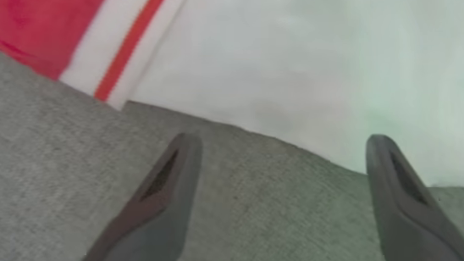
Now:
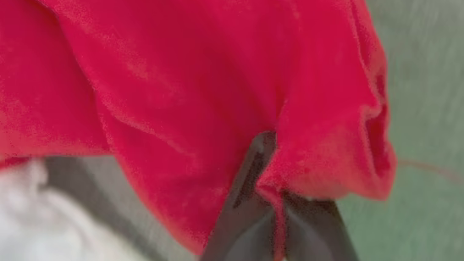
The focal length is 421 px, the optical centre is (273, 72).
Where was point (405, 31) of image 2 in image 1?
out of view
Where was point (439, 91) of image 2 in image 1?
out of view
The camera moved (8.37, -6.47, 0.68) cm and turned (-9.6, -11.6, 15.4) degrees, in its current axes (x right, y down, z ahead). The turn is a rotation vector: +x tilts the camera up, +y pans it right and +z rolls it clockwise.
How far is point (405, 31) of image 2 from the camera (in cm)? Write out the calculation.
In image 1: out of view, so can't triangulate
Depth by eye ≈ 11.6 cm
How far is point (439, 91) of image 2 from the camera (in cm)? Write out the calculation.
In image 1: out of view, so can't triangulate
Depth by eye ≈ 11.8 cm
